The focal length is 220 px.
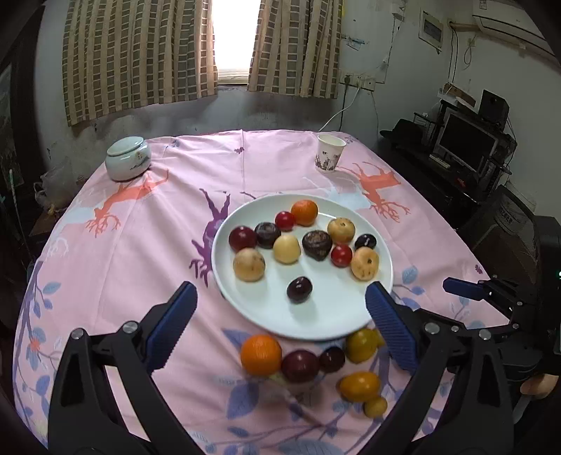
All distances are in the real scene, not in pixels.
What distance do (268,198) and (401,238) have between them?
0.259m

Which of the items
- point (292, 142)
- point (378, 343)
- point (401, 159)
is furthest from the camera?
point (401, 159)

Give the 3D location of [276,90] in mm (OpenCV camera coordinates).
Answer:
(-21, -639, 903)

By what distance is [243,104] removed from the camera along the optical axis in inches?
39.94

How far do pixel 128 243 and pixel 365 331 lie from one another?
1.225ft

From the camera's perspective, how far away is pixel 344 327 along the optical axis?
213mm

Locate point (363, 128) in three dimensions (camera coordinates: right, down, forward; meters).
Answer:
(0.533, -0.602, 1.221)

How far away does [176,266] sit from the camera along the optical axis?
28.1 centimetres

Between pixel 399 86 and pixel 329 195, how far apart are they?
4.079ft

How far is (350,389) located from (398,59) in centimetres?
158.8

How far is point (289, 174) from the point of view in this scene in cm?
50.3

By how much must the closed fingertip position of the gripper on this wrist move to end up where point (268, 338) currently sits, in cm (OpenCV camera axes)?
(-1.2, 8.1, 6.0)

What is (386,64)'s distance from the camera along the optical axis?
95.4 cm

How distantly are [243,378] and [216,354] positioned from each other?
4.0 centimetres

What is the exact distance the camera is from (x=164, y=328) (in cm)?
7.2

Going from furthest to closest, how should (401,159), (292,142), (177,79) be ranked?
(401,159), (177,79), (292,142)

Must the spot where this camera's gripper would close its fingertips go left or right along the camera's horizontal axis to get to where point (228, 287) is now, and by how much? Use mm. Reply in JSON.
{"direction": "left", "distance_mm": 62}

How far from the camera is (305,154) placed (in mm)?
585

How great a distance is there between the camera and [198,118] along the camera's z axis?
999mm

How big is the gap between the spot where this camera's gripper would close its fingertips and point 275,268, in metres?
0.165

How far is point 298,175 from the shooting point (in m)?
0.502

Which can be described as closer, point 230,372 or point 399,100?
point 230,372

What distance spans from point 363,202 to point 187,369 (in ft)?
1.399

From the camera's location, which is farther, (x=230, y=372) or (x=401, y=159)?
(x=401, y=159)

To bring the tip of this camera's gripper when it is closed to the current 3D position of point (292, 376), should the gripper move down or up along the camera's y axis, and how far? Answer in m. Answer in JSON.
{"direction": "down", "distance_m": 0.116}

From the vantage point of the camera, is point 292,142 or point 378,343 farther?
point 292,142

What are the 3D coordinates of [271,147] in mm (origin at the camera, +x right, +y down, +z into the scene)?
(-25, -215, 597)
